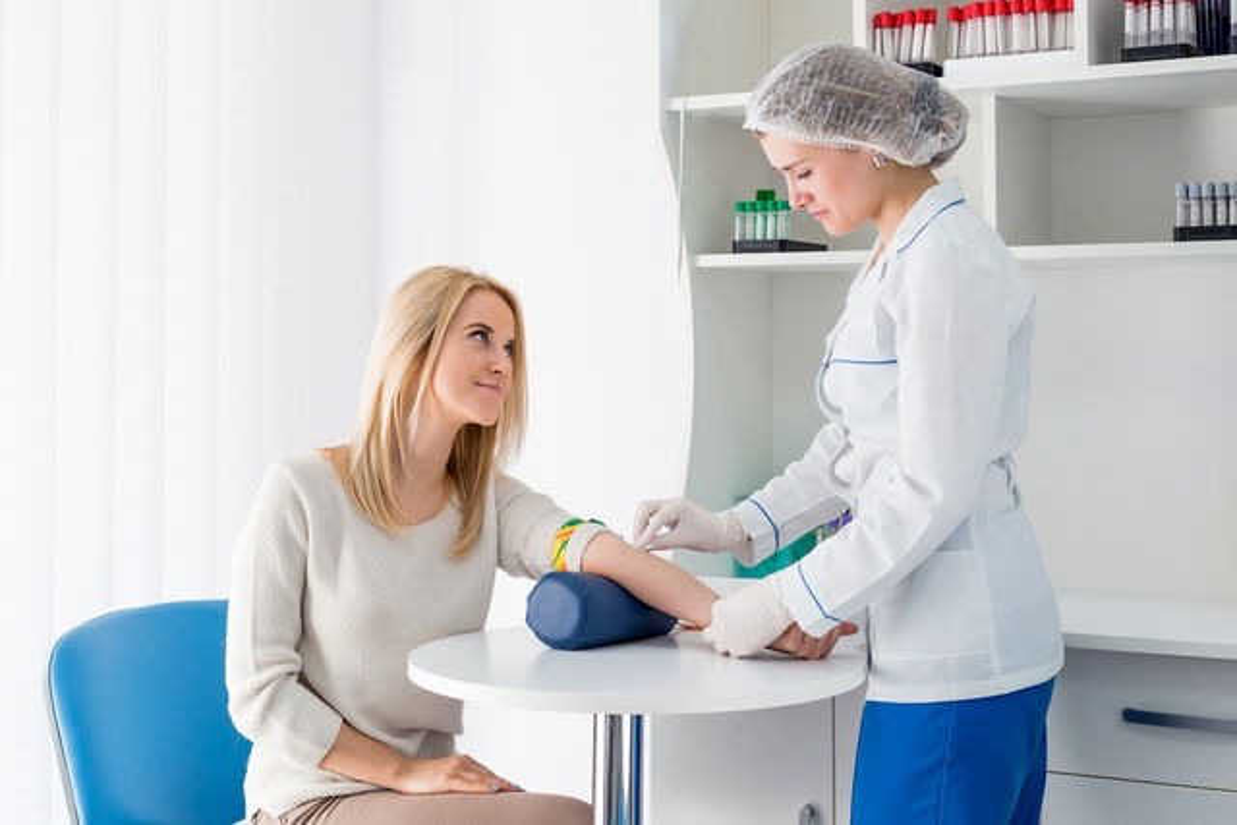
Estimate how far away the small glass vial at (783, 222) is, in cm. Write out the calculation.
Endpoints: (783, 200), (783, 240)
Actual size ≈ 6.5 cm
Apparent size = 240 - 200 = 40 px
Focal length ≈ 1550 px
Depth = focal length × actual size / apparent size = 1550 × 6.5 / 40 = 251.9 cm
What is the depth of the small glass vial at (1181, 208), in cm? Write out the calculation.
Endpoints: (1182, 182), (1182, 228)
Actual size ≈ 6.7 cm
Apparent size = 228 - 182 = 46 px
Depth = focal length × actual size / apparent size = 1550 × 6.7 / 46 = 225.8 cm
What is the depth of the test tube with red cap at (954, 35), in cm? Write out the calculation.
Endpoints: (954, 5), (954, 59)
Actual size ≈ 8.2 cm
Apparent size = 59 - 5 = 54 px
Depth = focal length × actual size / apparent size = 1550 × 8.2 / 54 = 235.4 cm
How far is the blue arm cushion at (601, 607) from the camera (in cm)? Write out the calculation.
Endpoints: (525, 620), (678, 620)
Actual size ≈ 18.1 cm
Apparent size = 678 - 525 = 153 px
Depth = focal length × actual size / apparent size = 1550 × 18.1 / 153 = 183.4 cm
